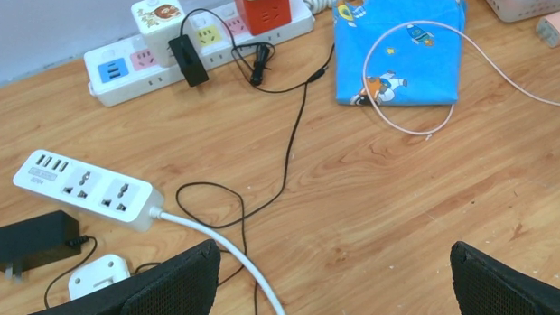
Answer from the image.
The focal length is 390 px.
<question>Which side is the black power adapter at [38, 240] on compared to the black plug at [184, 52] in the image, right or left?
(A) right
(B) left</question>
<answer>B</answer>
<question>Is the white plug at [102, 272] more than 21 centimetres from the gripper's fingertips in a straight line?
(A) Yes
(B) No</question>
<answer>A</answer>
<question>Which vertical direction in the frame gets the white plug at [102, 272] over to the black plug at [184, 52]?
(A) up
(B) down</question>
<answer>A</answer>
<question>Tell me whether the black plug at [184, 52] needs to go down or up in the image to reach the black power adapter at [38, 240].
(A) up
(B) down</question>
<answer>B</answer>
